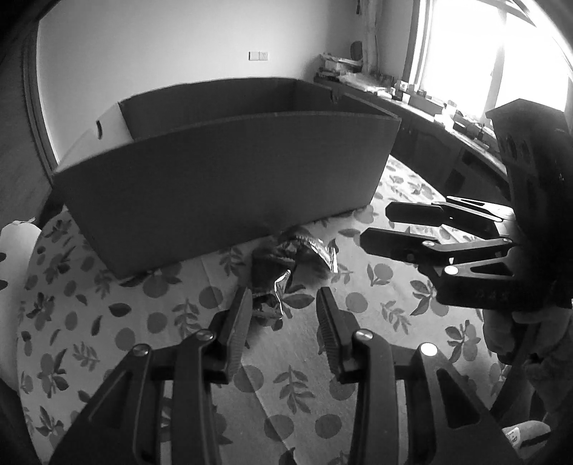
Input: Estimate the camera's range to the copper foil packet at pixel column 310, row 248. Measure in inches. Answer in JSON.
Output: {"result_in": 7.4}
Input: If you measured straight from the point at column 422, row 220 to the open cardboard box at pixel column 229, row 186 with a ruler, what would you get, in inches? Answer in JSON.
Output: {"result_in": 6.3}
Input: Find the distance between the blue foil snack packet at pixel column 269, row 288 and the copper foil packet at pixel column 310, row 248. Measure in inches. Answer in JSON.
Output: {"result_in": 2.0}
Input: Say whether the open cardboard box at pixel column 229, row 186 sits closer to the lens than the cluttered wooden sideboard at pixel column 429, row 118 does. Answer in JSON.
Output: {"result": true}
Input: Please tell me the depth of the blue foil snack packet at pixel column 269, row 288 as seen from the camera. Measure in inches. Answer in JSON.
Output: {"result_in": 6.5}
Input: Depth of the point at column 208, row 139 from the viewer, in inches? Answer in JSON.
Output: {"result_in": 4.7}
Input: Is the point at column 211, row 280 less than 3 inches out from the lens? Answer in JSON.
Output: {"result": false}
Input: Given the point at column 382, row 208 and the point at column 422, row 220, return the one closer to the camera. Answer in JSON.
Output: {"result": "point at column 422, row 220"}
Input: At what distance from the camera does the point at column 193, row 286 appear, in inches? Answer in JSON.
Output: {"result_in": 6.8}
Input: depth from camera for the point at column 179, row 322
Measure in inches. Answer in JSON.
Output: {"result_in": 5.9}
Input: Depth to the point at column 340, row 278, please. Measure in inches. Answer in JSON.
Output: {"result_in": 7.6}
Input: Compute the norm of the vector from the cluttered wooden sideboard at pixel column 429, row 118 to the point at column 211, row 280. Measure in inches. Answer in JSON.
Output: {"result_in": 61.0}
